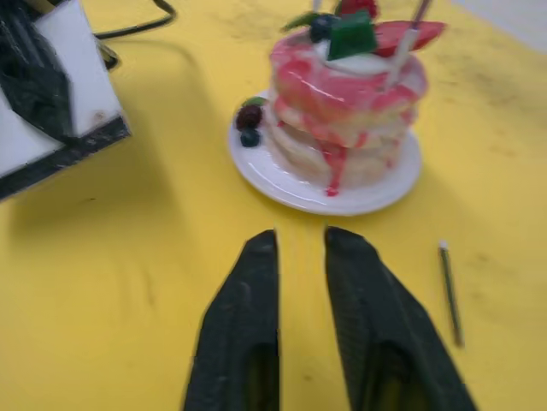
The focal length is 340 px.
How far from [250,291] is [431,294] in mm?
126

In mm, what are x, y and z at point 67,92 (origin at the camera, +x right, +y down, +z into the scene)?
(-95, -51, 154)

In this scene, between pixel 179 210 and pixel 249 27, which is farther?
pixel 249 27

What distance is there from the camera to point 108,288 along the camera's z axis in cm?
15.6

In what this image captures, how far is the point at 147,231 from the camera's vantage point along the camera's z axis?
17.6 centimetres

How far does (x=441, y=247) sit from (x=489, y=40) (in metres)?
0.296

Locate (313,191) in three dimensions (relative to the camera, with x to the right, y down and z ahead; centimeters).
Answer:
(2.3, -0.6, 18.4)

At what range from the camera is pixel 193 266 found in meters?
0.165

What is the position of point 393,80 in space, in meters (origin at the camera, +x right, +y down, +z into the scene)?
(0.056, -0.056, 0.153)

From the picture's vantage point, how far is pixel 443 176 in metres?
0.215

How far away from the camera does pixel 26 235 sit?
0.560 ft

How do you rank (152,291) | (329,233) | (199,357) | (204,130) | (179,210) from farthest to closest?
(204,130), (179,210), (152,291), (329,233), (199,357)

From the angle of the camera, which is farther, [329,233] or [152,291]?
[152,291]

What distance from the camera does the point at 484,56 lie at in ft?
1.071

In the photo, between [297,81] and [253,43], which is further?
[253,43]

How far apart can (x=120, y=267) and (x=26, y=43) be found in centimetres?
11.2

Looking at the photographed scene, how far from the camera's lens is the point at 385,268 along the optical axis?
0.077 metres

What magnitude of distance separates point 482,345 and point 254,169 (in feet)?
0.466

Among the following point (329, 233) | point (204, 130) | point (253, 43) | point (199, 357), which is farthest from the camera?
point (253, 43)

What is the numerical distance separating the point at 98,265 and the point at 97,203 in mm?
40

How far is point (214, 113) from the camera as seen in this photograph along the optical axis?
24.4cm

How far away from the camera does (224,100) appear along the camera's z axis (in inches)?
10.02

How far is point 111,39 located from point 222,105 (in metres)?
0.143
